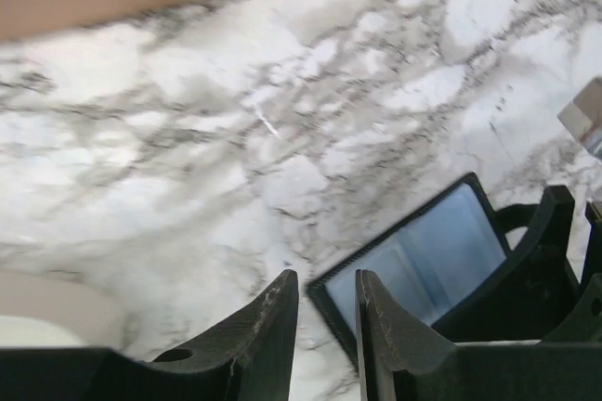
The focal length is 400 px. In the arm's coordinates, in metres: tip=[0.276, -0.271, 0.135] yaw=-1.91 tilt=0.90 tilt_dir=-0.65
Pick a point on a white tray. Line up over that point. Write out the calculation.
White tray: pixel (26, 310)
Spot straight below the gripper: (270, 251)
Error right in the picture ≈ -0.133 m
Error up in the picture ≈ -0.027 m
Picture right, in the arm's axes = (cos(yaw), sin(yaw)) = (cos(-1.91), sin(-1.91)) = (-0.333, -0.943)
Picture up, in the arm's axes = (-sin(yaw), cos(yaw)) = (0.943, -0.333)
Move = error right × picture right + error up × picture up = -0.133 × (-0.333, -0.943) + (-0.027) × (0.943, -0.333) = (0.019, 0.134) m
New position = tip + move = (0.276, -0.271) + (0.019, 0.134) = (0.295, -0.137) m
Distance to move = √(0.019² + 0.134²) = 0.135 m
Lined up already (within 0.02 m)? 0.135 ≥ 0.02, so no
